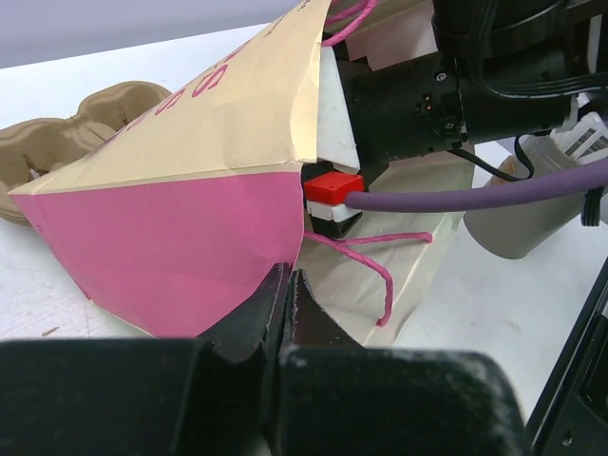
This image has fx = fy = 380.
The distance between the lens and point (x=258, y=296) is 108 mm.
The distance between the lens and point (x=137, y=317) is 255 mm.
The distance between the lens and point (x=484, y=337) is 415 mm.
